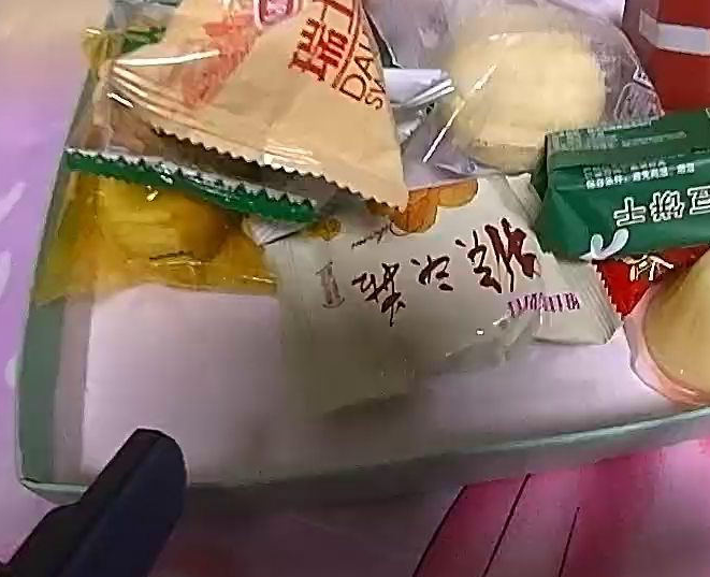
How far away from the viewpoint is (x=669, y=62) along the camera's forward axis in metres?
0.175

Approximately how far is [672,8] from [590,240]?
7.9cm

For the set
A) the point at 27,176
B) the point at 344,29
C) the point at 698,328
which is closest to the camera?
the point at 344,29

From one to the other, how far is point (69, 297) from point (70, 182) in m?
0.034

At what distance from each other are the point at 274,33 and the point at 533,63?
0.304ft

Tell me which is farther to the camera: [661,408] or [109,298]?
[109,298]

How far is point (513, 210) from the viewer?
176 millimetres

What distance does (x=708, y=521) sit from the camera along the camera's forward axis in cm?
14.5

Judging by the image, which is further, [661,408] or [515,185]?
[515,185]

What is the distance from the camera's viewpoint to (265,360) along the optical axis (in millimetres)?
182

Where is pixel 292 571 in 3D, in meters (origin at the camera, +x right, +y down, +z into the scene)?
(-0.017, 0.069, 0.152)

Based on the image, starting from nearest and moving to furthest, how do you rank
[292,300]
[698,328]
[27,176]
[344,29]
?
[344,29] < [698,328] < [292,300] < [27,176]

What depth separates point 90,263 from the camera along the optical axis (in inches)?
7.28

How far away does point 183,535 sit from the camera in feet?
0.519

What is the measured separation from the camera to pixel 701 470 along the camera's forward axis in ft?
0.503

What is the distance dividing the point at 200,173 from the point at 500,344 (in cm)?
8.5

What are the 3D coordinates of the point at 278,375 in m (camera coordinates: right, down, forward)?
(-0.021, 0.024, 0.179)

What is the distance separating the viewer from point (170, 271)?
0.613ft

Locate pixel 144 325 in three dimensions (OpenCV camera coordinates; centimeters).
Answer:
(-6.3, 1.1, 19.0)

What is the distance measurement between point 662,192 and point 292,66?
9.5 centimetres

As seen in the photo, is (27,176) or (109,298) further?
(27,176)

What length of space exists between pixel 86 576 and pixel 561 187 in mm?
135

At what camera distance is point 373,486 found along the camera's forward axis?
0.150 metres
